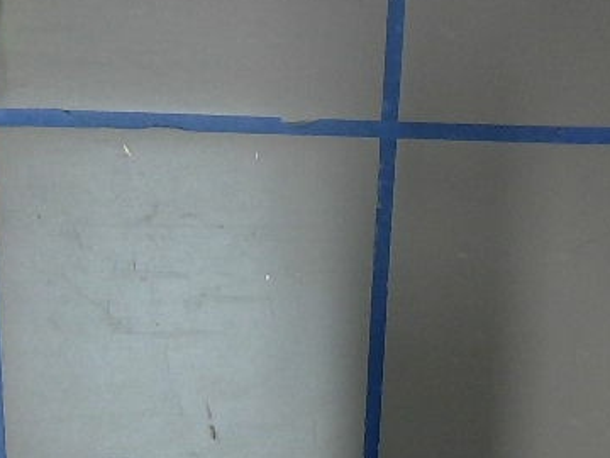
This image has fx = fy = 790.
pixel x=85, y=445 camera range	503 mm
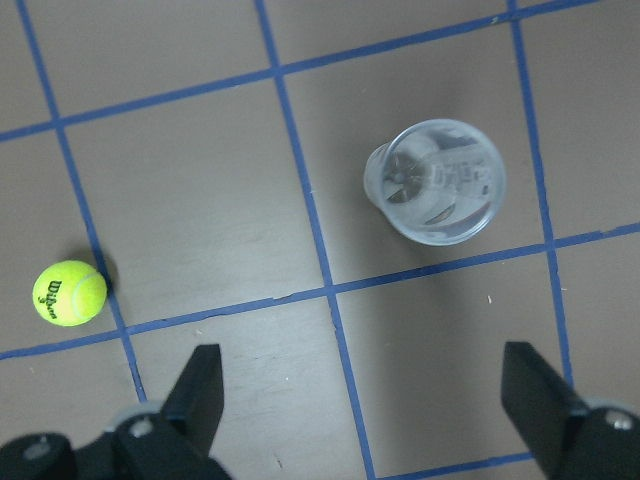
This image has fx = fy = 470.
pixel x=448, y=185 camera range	410 mm
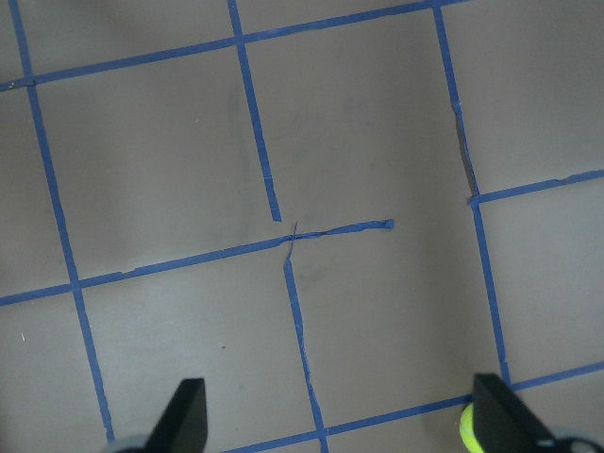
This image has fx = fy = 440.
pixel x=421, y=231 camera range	526 mm
